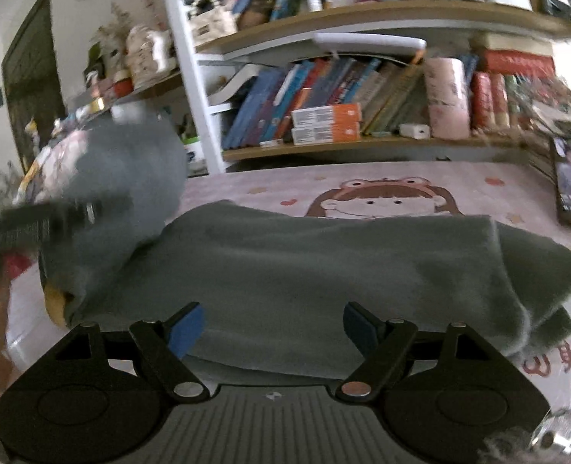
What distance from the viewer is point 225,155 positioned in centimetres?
68.6

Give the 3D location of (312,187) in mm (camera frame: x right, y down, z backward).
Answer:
(43, -71, -457)

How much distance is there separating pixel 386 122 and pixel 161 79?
23.97 inches

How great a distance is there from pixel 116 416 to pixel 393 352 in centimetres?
6.9

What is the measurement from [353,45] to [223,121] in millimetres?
413

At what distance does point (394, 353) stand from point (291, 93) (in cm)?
65.2

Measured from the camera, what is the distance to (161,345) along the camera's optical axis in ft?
0.225

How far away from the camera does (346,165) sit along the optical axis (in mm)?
549

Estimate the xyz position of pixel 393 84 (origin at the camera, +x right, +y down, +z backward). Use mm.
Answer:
(238, -321, -532)

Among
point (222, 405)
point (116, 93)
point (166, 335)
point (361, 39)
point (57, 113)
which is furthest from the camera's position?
point (57, 113)

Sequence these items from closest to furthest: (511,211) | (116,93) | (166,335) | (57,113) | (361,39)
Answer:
(166,335)
(511,211)
(361,39)
(116,93)
(57,113)

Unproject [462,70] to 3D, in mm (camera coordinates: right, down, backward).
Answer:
(350, -316, -411)

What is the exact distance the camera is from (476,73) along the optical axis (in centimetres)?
43.8

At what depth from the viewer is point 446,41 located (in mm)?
489

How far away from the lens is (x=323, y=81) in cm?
58.0

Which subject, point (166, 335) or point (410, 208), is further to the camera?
point (410, 208)

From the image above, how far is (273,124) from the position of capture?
0.664m

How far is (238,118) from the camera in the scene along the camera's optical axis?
2.267 ft

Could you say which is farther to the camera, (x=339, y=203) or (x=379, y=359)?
(x=339, y=203)

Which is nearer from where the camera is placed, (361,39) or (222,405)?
(222,405)

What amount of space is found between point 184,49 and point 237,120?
238 millimetres

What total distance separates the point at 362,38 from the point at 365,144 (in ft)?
0.722

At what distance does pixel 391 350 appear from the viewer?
0.070m
